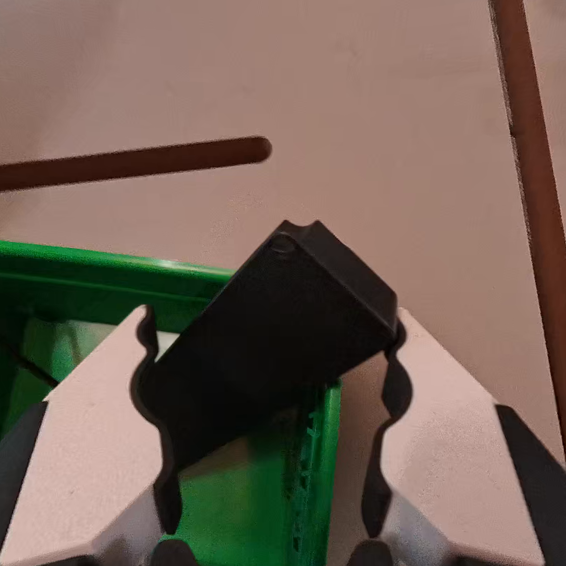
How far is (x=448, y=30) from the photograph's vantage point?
0.974 ft

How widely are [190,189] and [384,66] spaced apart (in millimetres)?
156

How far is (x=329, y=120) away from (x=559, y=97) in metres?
0.149

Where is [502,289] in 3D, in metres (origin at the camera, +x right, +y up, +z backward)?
(0.132, -0.008, -0.242)

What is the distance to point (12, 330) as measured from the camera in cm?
23.9

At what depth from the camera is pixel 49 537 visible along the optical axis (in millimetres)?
54

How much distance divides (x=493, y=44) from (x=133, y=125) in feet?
0.822

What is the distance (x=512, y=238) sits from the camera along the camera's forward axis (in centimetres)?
25.1

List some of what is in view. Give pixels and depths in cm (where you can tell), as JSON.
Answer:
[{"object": "black USB hub", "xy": [269, 352], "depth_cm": 12.2}, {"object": "thin black cable", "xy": [34, 369]}]

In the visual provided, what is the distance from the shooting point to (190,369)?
0.446 ft

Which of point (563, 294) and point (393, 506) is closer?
point (393, 506)

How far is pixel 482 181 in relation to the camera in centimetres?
26.3

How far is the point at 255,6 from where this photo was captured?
1.028ft

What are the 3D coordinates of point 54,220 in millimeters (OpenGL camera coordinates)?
(-159, 39, -273)

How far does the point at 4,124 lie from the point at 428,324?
1.085ft

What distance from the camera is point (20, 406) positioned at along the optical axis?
0.236 meters

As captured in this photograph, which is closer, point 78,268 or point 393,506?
point 393,506
